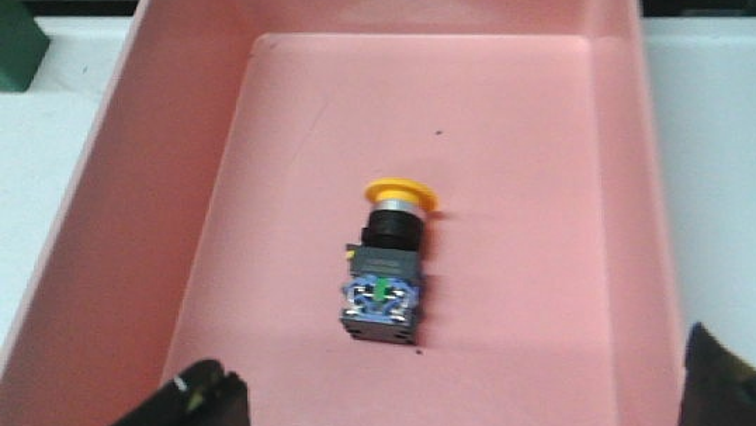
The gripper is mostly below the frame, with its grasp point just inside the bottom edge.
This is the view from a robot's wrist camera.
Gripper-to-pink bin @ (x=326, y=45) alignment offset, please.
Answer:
0.082 metres left and 0.017 metres up, roughly.
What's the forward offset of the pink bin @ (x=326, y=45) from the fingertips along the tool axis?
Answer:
It's 0.357 metres.
